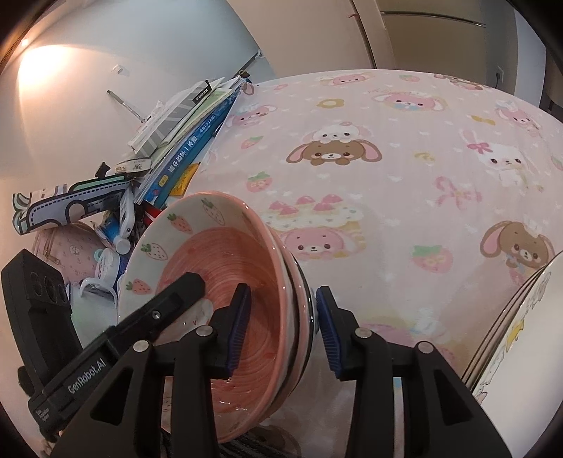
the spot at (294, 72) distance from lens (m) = 1.348
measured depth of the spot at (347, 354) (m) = 0.069
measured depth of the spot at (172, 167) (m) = 0.297
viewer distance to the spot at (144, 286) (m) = 0.123
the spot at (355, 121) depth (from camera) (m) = 0.207
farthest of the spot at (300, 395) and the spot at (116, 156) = spot at (116, 156)
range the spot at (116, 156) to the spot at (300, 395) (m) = 2.191
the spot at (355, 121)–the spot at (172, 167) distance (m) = 0.268
